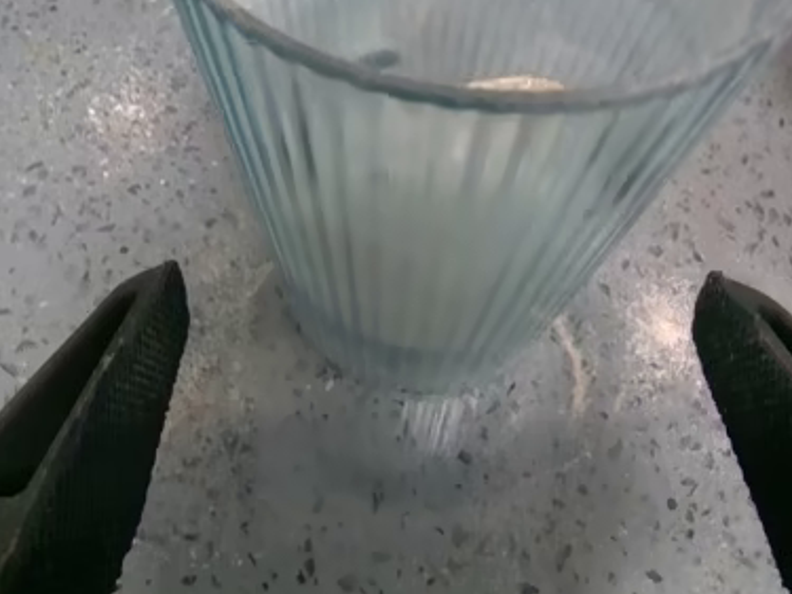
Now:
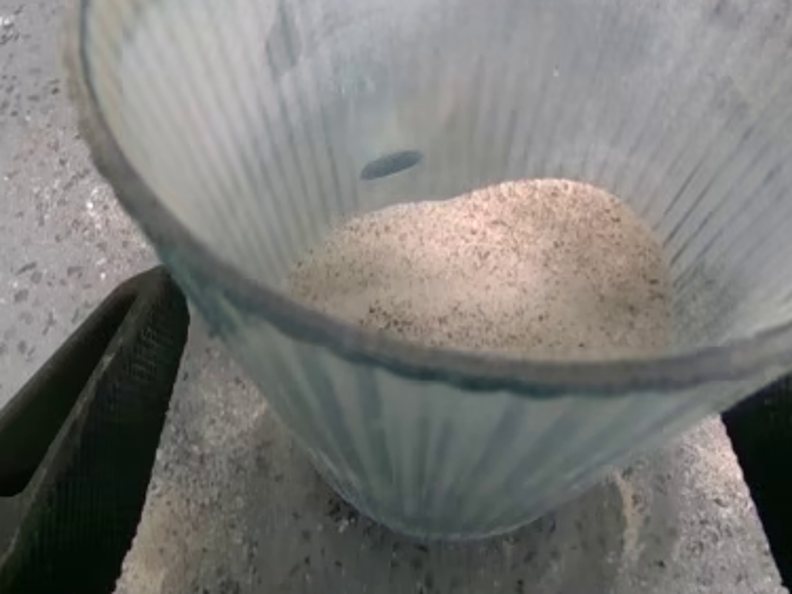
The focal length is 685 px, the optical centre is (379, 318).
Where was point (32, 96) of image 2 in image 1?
[31, 13]
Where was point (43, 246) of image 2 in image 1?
[48, 147]
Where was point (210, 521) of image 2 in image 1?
[210, 381]
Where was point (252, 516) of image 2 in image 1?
[248, 378]
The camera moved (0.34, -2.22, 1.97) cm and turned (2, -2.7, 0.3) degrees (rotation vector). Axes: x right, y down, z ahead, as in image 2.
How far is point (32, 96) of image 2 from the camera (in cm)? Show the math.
Same point in image 1: (31, 13)
Lens distortion: small
With the camera's turn undone = (31, 13) rotated by (-2, 2.7, -0.3) degrees = (74, 49)
Disparity in y = 49 − 96 = -47 px
Pixels from centre = 49 − 318 = -269 px
Depth = (focal length × move down − pixels from centre × move ahead) ÷ disparity = (685 × (-2.22) − (-269) × 1.97) ÷ (-47) = (-1520.7 − (-529.93)) ÷ (-47) = -990.77 ÷ (-47) = 21.1 cm
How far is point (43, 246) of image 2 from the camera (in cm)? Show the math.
Same point in image 1: (48, 147)
Lens distortion: small
With the camera's turn undone = (48, 147) rotated by (-2, 2.7, -0.3) degrees = (89, 177)
Disparity in y = 177 − 246 = -69 px
Pixels from centre = 177 − 318 = -141 px
Depth = (focal length × move down − pixels from centre × move ahead) ÷ disparity = (685 × (-2.22) − (-141) × 1.97) ÷ (-69) = (-1520.7 − (-277.77)) ÷ (-69) = -1242.93 ÷ (-69) = 18.0 cm
